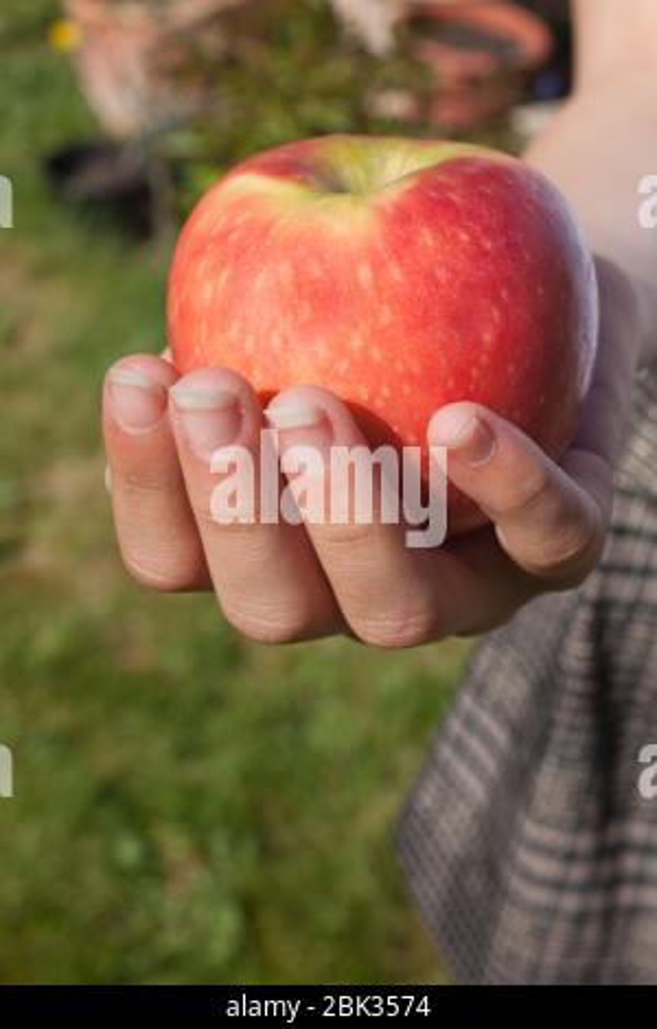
real length of the red apple at pixel x=393, y=285? Use millimetres. Roughly is fine. Digits only.
=> 75
Report the depth value at the red apple at pixel x=393, y=285. Use millimetres. Roughly is fine. Digits only.
=> 391
